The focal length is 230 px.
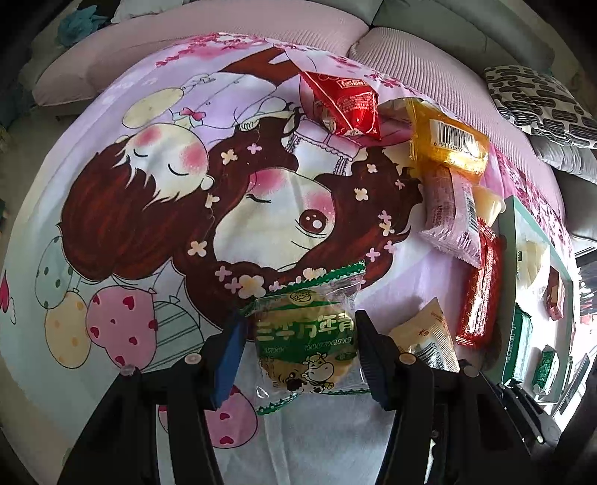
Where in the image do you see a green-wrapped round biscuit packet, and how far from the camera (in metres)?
(305, 347), 0.096 metres

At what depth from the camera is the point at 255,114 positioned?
0.560 feet

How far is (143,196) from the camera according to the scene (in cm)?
14.0

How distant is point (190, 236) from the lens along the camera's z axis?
0.14 metres

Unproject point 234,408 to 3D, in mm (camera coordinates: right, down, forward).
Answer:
(-39, 95, 116)

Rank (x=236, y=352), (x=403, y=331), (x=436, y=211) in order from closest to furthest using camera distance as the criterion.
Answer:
(x=236, y=352) → (x=403, y=331) → (x=436, y=211)

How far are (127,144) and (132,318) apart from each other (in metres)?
0.15

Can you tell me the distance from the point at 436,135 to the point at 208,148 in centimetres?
18.3

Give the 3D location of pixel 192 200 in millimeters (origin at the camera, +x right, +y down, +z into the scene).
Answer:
(-75, -40, 149)

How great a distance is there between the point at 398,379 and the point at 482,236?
179 millimetres

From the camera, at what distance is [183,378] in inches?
2.48

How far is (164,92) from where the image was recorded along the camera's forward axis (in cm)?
16.3

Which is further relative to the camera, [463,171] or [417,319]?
[463,171]

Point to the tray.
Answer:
[508, 284]

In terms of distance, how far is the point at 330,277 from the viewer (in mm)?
110

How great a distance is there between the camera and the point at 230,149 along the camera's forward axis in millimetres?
162

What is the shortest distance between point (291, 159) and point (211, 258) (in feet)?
0.32

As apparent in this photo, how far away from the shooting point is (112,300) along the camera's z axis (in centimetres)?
11.8

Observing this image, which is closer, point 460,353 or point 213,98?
point 460,353
